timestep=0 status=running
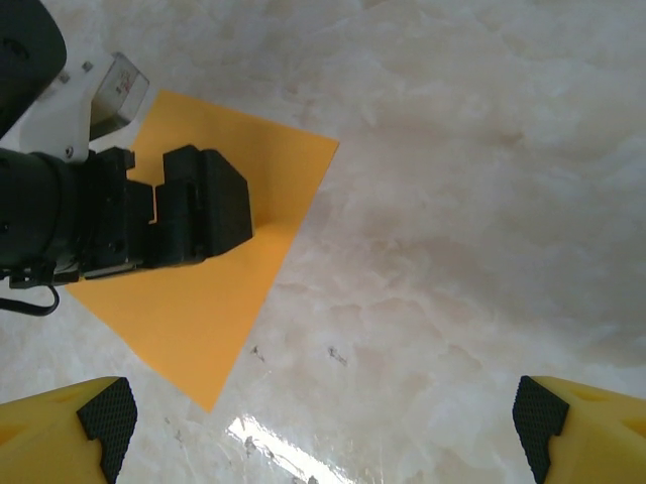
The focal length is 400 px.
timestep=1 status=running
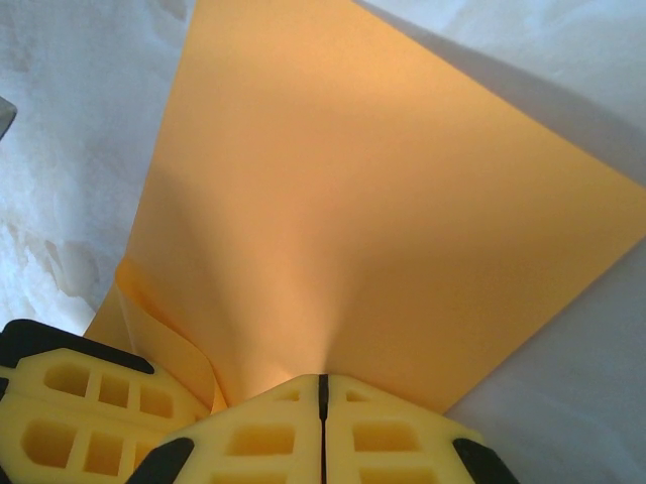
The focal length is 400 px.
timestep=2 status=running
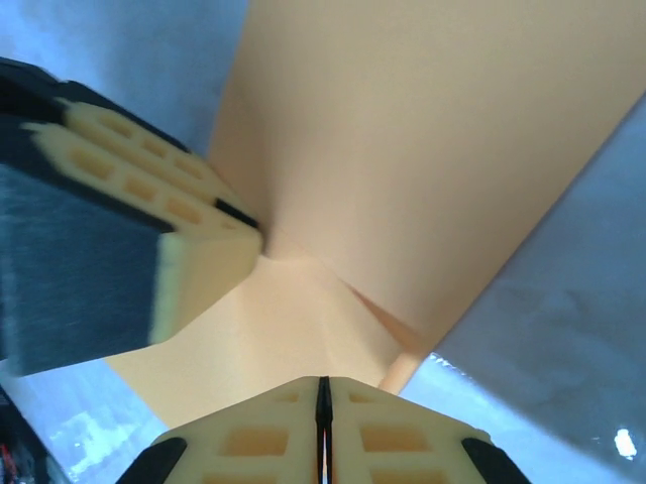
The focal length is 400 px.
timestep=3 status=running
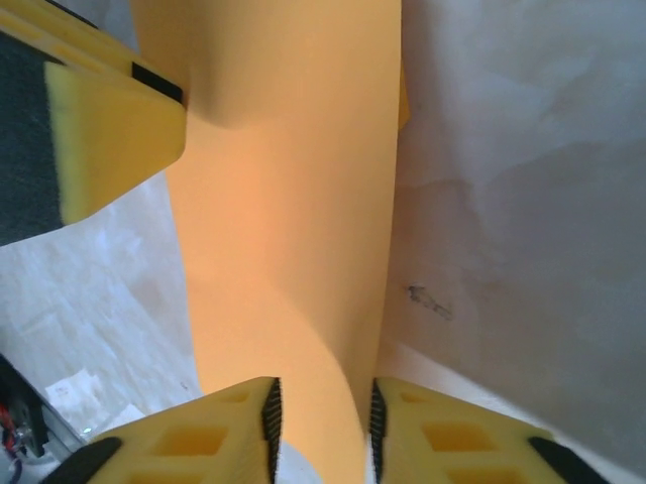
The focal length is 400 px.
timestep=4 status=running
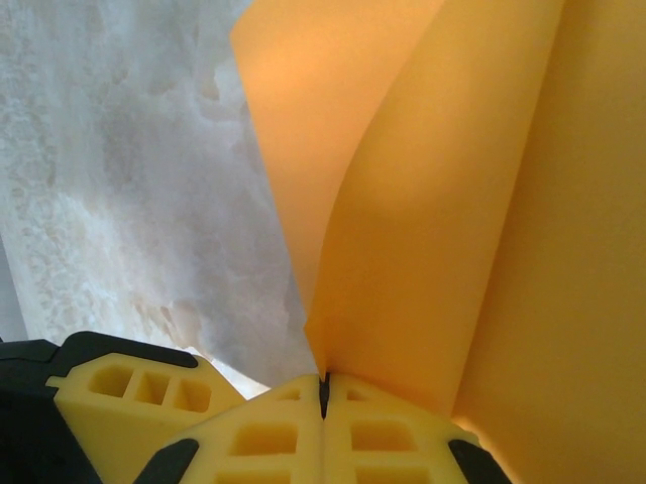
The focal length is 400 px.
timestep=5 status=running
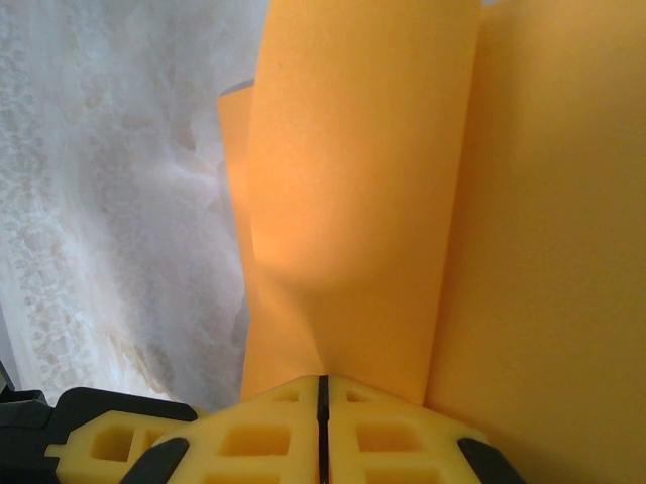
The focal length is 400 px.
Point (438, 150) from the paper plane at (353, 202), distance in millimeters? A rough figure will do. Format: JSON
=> {"estimate_mm": 17}
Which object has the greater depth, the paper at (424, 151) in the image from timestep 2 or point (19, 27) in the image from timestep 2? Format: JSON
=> {"estimate": "point (19, 27) in the image from timestep 2"}
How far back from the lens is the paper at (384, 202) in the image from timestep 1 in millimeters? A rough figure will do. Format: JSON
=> {"estimate_mm": 77}
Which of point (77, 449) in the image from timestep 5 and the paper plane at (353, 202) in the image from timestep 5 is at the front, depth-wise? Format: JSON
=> {"estimate": "paper plane at (353, 202) in the image from timestep 5"}
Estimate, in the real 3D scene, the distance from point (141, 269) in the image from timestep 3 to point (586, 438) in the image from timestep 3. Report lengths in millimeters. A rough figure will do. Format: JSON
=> {"estimate_mm": 170}
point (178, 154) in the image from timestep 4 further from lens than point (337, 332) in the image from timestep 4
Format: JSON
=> {"estimate": true}
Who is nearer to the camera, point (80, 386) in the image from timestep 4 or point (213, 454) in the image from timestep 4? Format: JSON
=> {"estimate": "point (213, 454) in the image from timestep 4"}
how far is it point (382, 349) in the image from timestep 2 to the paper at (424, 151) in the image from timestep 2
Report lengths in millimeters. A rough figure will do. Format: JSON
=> {"estimate_mm": 55}
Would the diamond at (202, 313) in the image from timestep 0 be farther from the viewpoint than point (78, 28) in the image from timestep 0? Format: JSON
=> {"estimate": false}
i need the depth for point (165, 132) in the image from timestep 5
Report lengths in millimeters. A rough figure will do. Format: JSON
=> {"estimate_mm": 125}
